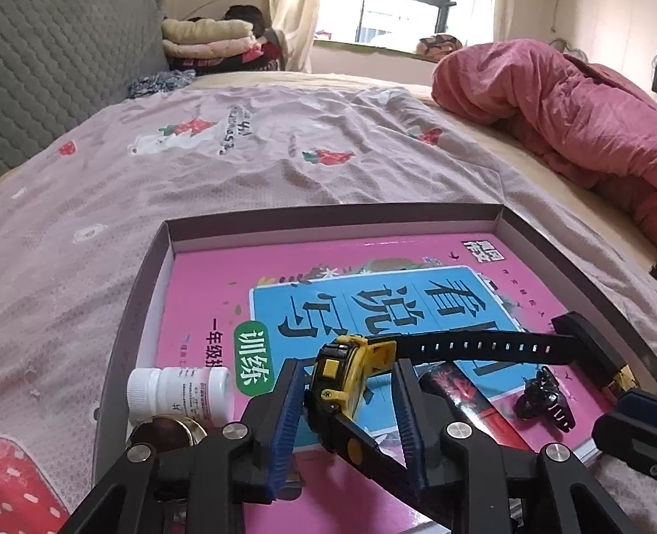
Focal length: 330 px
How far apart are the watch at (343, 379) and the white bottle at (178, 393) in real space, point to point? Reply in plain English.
They're about 0.069 m apart.

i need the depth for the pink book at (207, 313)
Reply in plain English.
Depth: 0.193 m.

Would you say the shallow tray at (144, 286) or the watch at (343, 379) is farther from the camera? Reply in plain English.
The shallow tray, it's more distant.

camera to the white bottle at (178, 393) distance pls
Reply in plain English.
The camera is 0.119 m from the white bottle at (178, 393).

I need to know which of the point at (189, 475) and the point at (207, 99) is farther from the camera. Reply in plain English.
The point at (207, 99) is the more distant one.

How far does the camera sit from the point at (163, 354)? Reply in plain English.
It's roughly 0.164 m from the lens.

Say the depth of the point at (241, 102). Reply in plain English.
Looks like 0.647 m.

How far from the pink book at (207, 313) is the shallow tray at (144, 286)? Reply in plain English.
approx 0.044 m

